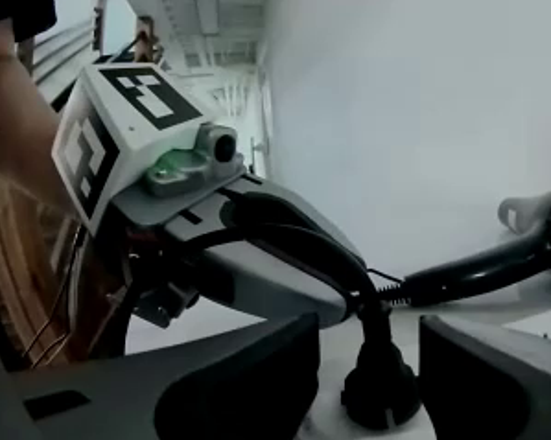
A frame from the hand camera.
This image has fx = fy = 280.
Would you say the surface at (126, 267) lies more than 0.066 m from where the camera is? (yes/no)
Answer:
yes
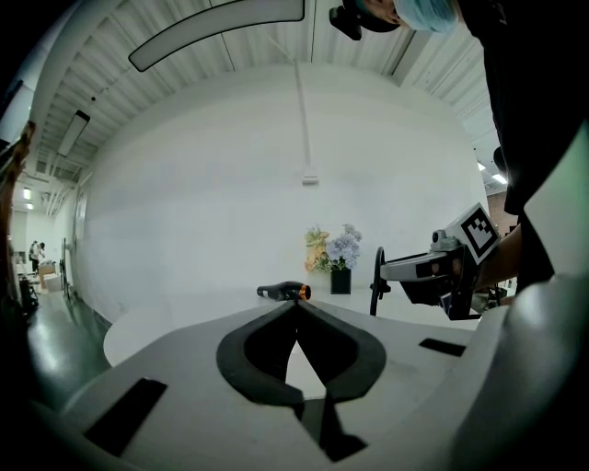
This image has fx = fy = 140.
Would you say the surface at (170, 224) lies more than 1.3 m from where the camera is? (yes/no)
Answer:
no
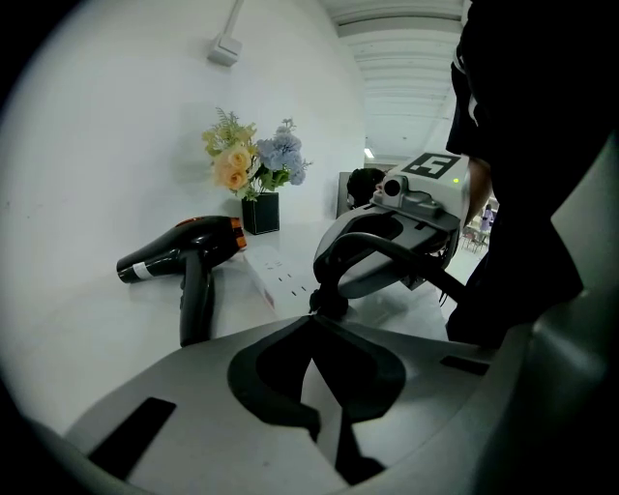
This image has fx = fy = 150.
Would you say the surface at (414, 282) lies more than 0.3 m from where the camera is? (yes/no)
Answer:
no
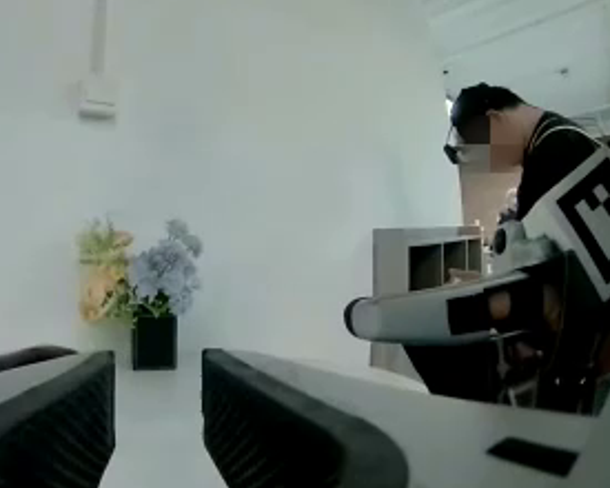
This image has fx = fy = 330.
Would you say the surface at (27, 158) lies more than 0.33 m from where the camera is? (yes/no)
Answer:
yes
